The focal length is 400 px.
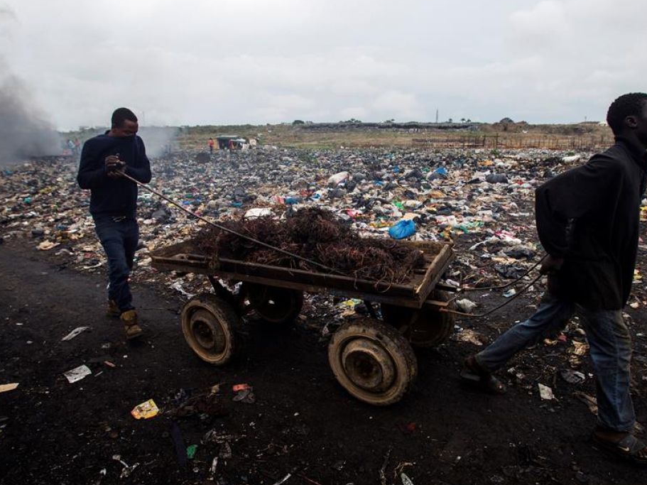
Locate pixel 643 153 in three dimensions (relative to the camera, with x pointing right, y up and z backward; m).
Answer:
(1.88, 0.52, -2.34)

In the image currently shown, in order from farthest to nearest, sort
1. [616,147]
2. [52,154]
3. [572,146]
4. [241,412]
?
[52,154]
[572,146]
[241,412]
[616,147]

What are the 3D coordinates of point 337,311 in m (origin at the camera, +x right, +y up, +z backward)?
(0.17, -0.80, -4.63)

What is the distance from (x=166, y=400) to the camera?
3.16 metres

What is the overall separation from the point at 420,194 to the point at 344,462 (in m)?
7.85

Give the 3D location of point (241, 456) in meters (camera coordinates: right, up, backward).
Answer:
(-0.53, -1.37, -2.56)

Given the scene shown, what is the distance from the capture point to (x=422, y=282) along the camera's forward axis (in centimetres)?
259

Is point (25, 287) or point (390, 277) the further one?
point (25, 287)

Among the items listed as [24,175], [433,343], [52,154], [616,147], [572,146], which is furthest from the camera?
[52,154]

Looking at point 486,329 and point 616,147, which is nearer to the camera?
point 616,147

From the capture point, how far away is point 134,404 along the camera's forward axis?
10.3ft

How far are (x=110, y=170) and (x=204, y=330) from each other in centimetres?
183

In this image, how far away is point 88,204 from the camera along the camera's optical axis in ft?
35.7

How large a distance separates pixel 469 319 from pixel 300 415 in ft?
7.59

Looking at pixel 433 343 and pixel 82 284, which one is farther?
pixel 82 284

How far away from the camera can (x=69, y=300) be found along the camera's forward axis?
17.4 ft

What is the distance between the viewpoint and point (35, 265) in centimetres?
673

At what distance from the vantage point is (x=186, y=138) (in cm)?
4428

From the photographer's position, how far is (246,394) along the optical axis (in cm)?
317

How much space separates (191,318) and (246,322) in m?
0.89

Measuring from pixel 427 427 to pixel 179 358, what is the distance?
2334 mm

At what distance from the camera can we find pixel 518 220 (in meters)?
7.55

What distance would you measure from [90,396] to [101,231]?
1.67 m
